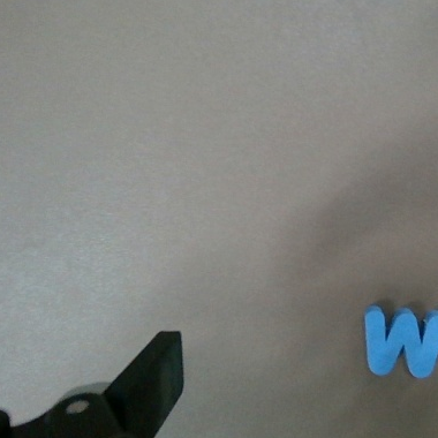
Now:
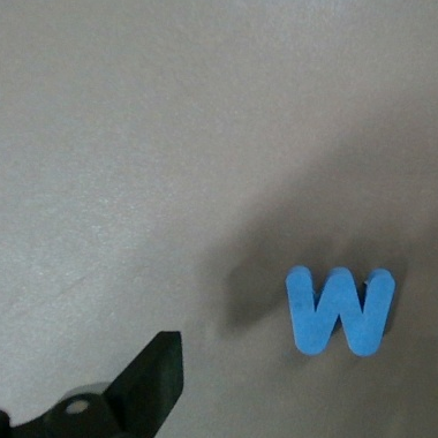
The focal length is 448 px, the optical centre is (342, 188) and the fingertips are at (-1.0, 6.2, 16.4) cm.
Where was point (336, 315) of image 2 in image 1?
[401, 345]
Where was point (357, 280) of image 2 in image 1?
[418, 318]
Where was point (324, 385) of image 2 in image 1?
[387, 400]
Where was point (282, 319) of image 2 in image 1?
[360, 347]
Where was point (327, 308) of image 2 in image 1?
[395, 339]
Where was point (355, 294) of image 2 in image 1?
[416, 329]
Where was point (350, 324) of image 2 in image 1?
[412, 352]
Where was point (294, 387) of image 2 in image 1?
[363, 402]
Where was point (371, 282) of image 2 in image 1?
[429, 321]
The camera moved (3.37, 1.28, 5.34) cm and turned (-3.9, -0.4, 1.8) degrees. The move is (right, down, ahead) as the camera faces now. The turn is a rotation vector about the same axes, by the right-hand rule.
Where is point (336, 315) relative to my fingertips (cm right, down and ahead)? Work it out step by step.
Same point in image 1: (401, 345)
Lens distortion: small
With the camera's turn undone = (401, 345) rotated by (3.9, 0.4, -1.8) degrees = (407, 310)
Parallax in x = 407 - 336 = 71 px
Pixels from centre = 407 - 342 = 65 px
Depth = (focal length * move right - pixels from centre * move ahead) / parallax = (448 * 3.37 - 65 * 5.34) / 71 = (1509.76 - 347.1) / 71 = 1162.66 / 71 = 16.4 cm
Right of the camera = (x - centre x) * depth / focal length = (336 - 342) * 16.4 / 448 = -0.2 cm
Down from the camera = (y - centre y) * depth / focal length = (315 - 188) * 16.4 / 448 = 4.6 cm
From the fingertips = (right, down, depth) - fingertips = (-0.2, 4.6, 16.4) - (-1.0, 6.2, 16.4) = (0.8, -1.6, 0.0) cm
Would the fingertips close on that exact spot? maybe
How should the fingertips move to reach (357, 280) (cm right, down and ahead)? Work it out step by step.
Same point in image 1: (418, 318)
Lens distortion: small
With the camera's turn undone = (418, 318) rotated by (3.9, 0.4, -1.8) degrees = (423, 283)
Parallax in x = 423 - 357 = 66 px
Pixels from centre = 423 - 342 = 81 px
Depth = (focal length * move right - pixels from centre * move ahead) / parallax = (448 * 3.37 - 81 * 5.34) / 66 = (1509.76 - 432.54) / 66 = 1077.22 / 66 = 16.3 cm
Right of the camera = (x - centre x) * depth / focal length = (357 - 342) * 16.3 / 448 = 0.5 cm
Down from the camera = (y - centre y) * depth / focal length = (280 - 188) * 16.3 / 448 = 3.3 cm
From the fingertips = (right, down, depth) - fingertips = (0.5, 3.3, 16.3) - (-1.0, 6.2, 16.4) = (1.5, -2.9, -0.1) cm
Would the fingertips close on that exact spot? no
